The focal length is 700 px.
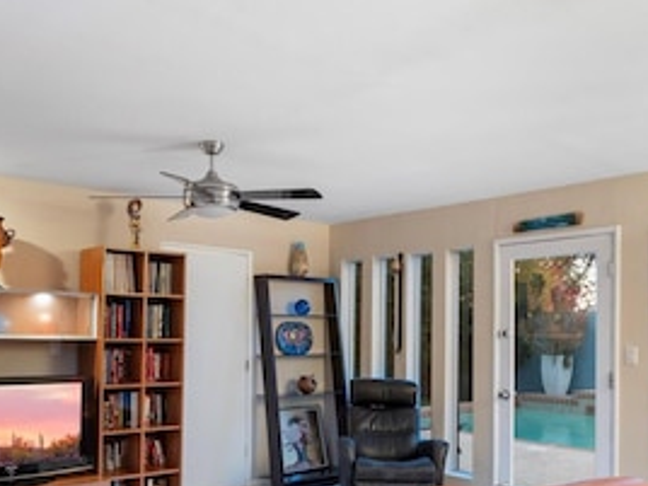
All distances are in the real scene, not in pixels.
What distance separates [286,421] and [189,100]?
350cm

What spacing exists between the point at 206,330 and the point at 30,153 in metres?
2.12

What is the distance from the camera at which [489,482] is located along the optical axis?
17.0 ft

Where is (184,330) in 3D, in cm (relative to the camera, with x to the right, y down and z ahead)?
(-109, 69, 534)

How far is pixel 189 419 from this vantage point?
18.1 feet

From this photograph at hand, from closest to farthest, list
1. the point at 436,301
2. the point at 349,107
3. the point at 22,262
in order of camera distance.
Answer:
the point at 349,107
the point at 22,262
the point at 436,301

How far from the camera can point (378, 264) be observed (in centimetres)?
644

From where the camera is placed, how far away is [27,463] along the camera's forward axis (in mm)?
4261

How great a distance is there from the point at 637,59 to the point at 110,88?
2.16 metres

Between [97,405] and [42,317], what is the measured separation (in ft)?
2.38

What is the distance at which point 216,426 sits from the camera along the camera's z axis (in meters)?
5.67

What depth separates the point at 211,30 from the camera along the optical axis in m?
2.59

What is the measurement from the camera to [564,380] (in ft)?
16.4

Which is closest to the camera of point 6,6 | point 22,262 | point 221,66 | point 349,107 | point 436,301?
point 6,6

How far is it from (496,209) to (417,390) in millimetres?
1528

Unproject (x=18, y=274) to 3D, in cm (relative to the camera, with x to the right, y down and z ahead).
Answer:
(-215, 23, 480)

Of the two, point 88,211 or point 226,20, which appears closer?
point 226,20

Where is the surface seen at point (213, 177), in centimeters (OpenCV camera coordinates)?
(-61, -34, 386)

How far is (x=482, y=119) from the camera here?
3605 millimetres

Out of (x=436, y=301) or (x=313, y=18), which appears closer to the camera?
(x=313, y=18)

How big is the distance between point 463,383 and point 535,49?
11.5 feet

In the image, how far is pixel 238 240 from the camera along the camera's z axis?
6055 mm
